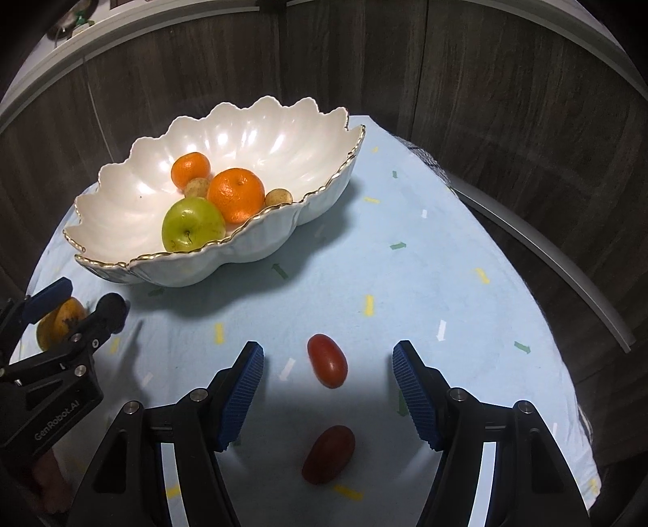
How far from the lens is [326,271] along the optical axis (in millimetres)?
172

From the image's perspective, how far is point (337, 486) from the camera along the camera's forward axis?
3.57 inches

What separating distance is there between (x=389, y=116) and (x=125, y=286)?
0.460m

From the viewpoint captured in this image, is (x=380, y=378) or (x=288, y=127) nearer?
(x=380, y=378)

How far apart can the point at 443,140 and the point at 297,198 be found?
287 mm

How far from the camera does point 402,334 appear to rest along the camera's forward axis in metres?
0.143

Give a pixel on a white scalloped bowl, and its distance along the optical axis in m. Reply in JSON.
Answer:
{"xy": [122, 226], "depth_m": 0.183}

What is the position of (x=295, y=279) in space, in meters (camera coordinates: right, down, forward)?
(-0.022, 0.001, 0.169)

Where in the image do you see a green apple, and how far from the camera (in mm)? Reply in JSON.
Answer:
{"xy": [191, 229], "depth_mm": 140}

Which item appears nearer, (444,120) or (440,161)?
(444,120)

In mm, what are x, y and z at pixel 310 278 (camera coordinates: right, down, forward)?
(-12, 0, 169)

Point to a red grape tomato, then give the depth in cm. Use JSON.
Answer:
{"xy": [327, 365], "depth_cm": 12.2}

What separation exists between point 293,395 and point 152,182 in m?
0.285

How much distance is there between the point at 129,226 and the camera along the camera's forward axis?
189 mm

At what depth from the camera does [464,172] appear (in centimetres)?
33.3

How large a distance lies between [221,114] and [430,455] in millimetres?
396

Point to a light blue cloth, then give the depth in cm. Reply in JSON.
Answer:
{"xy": [425, 284], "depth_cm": 16.4}

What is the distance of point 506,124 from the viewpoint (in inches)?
9.02

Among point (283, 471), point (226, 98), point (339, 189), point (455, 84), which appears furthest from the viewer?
point (226, 98)

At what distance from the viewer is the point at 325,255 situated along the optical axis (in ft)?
0.595

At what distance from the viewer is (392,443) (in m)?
0.104
